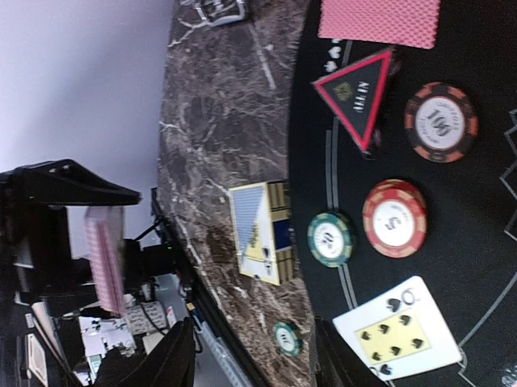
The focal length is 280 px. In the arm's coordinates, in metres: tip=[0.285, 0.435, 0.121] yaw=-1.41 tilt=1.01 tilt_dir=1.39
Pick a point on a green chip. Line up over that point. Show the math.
Green chip: at (331, 241)
Spot straight below the gripper: (394, 262)
Gap right in the picture ≈ -0.048 m
Gap up in the picture ≈ 0.003 m
Picture right, in the arm's axes = (cos(yaw), sin(yaw)) = (cos(-1.41), sin(-1.41)) = (0.160, -0.987)
Picture up, in the arm's axes = (-sin(yaw), cos(yaw)) = (0.987, 0.160)
Move = gap right × picture right + gap up × picture up = -0.048 × (0.160, -0.987) + 0.003 × (0.987, 0.160) = (-0.005, 0.048) m
New position = tip + move = (0.285, 0.435) + (-0.005, 0.048) = (0.280, 0.483) m
Length of the move = √((-0.005)² + 0.048²) = 0.048 m
Already lined up (within 0.02 m)? 0.048 ≥ 0.02, so no
